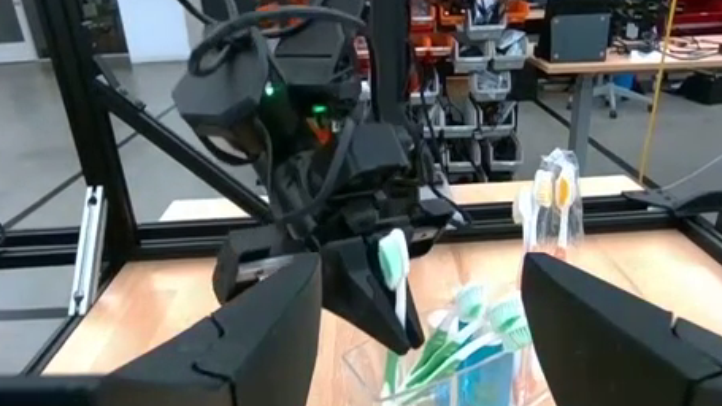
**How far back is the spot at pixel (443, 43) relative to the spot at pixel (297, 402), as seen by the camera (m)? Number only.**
1.97

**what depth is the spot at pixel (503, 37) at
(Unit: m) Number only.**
2.05

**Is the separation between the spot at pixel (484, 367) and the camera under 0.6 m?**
yes

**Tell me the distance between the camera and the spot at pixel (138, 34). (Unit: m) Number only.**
5.12

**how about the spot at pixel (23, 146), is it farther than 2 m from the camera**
yes

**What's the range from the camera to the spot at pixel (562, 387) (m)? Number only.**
0.09

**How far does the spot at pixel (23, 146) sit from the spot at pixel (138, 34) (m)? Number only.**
1.87

